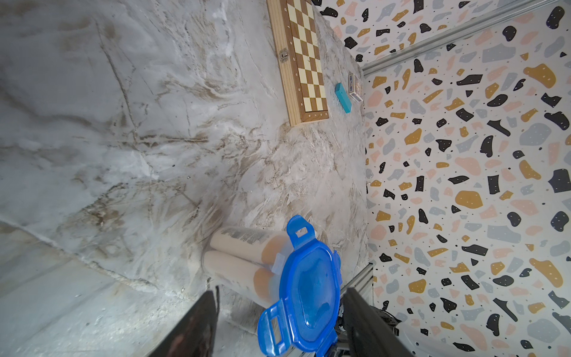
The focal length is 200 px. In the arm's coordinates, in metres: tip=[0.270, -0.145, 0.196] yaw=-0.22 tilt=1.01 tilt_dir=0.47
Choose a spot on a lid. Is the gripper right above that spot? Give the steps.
Lid: at (304, 311)
Where the gripper would land: (146, 249)
Error right in the picture: about 0.072 m
Error up in the picture: about -0.040 m
Picture right, in the arm's axes = (cos(yaw), sin(yaw)) = (cos(-0.22), sin(-0.22)) = (0.976, -0.218)
Picture up, in the arm's axes = (-sin(yaw), cos(yaw)) = (0.218, 0.976)
Move = error right * picture right + error up * picture up = 0.072 * (0.976, -0.218) + (-0.040) * (0.218, 0.976) = (0.062, -0.055) m
Goal = tip + move = (0.270, -0.145) + (0.062, -0.055) = (0.332, -0.200) m
Distance to move = sqrt(0.062^2 + (-0.055)^2) = 0.083 m
Lined up (within 0.02 m)? 0.083 >= 0.02, so no
